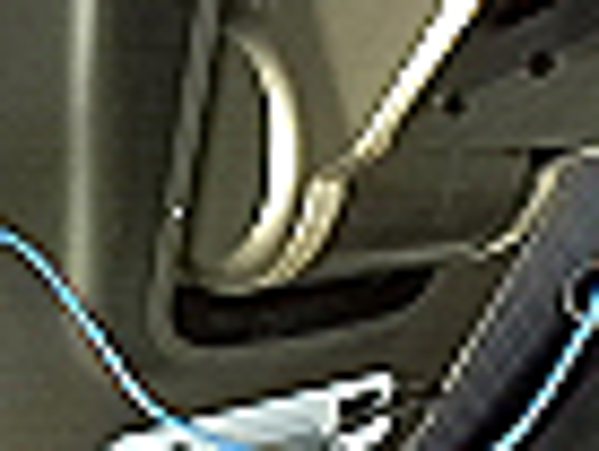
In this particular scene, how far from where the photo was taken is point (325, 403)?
1.609ft

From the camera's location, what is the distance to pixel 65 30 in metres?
0.317

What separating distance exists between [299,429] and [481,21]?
0.286 metres

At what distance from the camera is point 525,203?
1.347 feet

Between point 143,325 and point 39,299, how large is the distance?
0.053 metres

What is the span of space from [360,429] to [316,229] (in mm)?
246

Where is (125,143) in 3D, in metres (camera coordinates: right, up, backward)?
(-0.075, 0.036, -0.334)

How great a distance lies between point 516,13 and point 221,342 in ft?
0.667

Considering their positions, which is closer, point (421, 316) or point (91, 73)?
point (91, 73)

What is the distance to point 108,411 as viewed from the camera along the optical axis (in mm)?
382

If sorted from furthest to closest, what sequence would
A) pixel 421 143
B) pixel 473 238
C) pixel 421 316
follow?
pixel 421 316
pixel 473 238
pixel 421 143

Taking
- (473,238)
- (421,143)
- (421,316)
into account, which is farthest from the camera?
(421,316)

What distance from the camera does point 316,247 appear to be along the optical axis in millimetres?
323

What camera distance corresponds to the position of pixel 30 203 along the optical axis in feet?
1.070

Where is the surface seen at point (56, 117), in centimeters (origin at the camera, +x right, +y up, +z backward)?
(-10.2, 4.6, -32.3)

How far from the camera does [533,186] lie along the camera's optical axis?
0.407m

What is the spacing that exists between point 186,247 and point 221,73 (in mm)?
78

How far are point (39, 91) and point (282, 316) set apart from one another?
191mm

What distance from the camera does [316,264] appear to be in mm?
334

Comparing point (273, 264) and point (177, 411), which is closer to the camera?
point (273, 264)

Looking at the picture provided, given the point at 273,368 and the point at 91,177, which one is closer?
the point at 91,177

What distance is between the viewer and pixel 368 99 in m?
0.286

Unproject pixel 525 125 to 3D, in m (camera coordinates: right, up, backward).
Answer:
(0.083, 0.036, -0.311)
